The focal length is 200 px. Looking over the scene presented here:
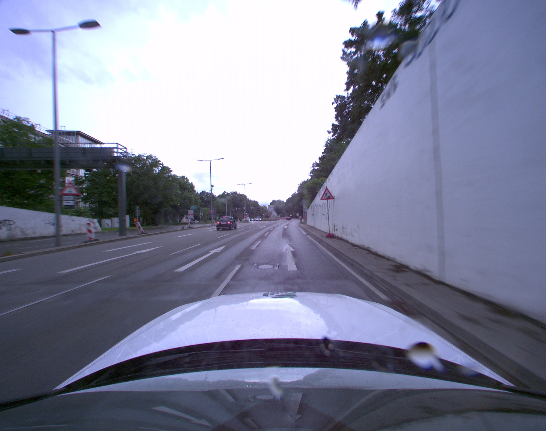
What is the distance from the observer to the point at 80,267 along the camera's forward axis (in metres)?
6.25

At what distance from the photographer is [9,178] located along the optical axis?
68.9 ft

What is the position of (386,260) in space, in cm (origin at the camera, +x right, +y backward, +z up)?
(310, -579, -129)

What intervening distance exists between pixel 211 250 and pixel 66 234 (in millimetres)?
24940

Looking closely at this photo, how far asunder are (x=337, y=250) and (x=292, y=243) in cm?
321

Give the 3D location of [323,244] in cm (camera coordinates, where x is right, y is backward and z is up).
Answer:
(232, -1012, -149)

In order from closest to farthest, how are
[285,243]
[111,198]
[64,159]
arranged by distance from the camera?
[285,243]
[64,159]
[111,198]

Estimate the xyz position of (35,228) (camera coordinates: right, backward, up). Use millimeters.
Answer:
(-23938, -20293, -1436)

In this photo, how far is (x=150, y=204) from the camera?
4005cm

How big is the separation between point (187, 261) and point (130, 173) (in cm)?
4104

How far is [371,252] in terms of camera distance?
7.00 metres

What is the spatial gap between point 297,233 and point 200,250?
8769mm

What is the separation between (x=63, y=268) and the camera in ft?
20.2

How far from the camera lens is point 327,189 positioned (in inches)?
481

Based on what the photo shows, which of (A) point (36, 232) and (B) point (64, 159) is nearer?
(B) point (64, 159)

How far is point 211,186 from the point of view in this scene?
3563 cm

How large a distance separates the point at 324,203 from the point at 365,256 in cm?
901

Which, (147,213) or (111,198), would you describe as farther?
(147,213)

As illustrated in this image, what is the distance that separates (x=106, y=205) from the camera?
33.9 meters

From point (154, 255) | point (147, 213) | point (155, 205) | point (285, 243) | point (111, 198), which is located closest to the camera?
point (154, 255)

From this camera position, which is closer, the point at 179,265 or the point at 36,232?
the point at 179,265

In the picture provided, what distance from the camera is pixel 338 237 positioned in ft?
37.3

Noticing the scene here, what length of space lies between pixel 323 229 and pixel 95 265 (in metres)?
13.2
